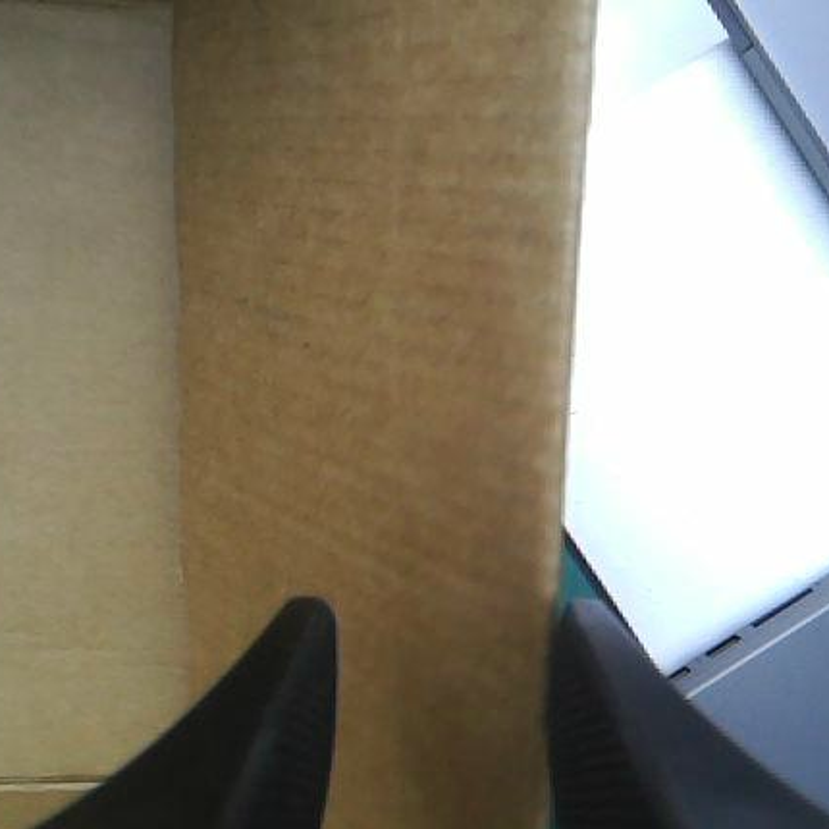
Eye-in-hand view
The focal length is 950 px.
### Suppose you drive the end effector forward by 20 cm. Would you still come up short of the box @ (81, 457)? True or false?
False.

### How far should you strafe to line up with the box in cm? Leave out the unit. Positive means left.
+8.4

